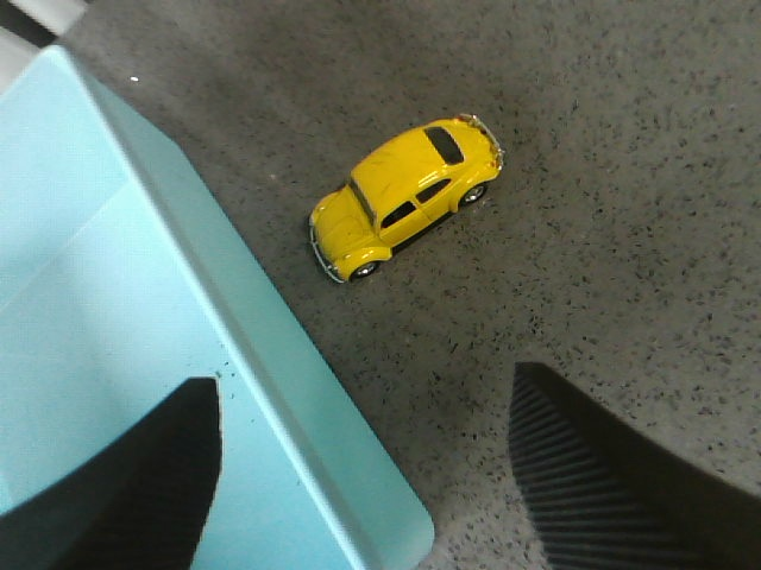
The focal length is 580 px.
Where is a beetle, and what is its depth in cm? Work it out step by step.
Pixel: (404, 196)
Endpoints: (314, 251), (490, 131)
Apparent size = sqrt((490 - 314)^2 + (251 - 131)^2) = 213 px
Real size: about 11.2 cm
Depth = focal length * real size / apparent size = 580 * 11.2 / 213 = 30.5 cm
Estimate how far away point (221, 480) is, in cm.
31.7
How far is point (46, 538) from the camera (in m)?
0.066
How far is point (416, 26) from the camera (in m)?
0.350
